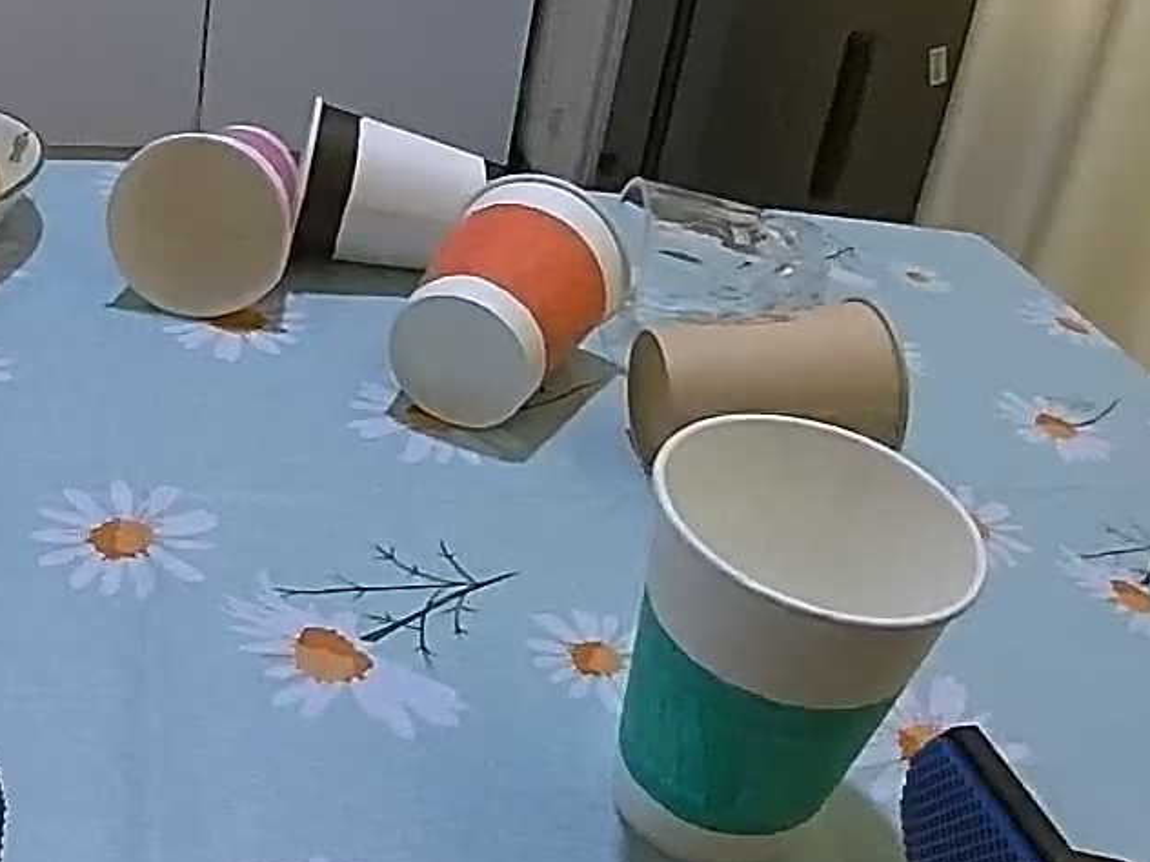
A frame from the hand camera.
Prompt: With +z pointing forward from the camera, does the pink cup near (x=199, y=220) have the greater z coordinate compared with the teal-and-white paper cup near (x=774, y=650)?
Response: yes

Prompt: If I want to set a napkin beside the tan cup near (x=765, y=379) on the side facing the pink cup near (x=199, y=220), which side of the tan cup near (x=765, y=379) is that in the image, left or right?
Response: left

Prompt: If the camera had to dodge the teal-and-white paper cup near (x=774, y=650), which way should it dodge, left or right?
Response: left

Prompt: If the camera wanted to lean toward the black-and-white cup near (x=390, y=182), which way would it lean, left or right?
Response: left

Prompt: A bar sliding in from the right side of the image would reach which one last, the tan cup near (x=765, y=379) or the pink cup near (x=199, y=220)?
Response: the pink cup

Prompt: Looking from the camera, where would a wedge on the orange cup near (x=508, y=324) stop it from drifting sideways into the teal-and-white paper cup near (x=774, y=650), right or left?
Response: right

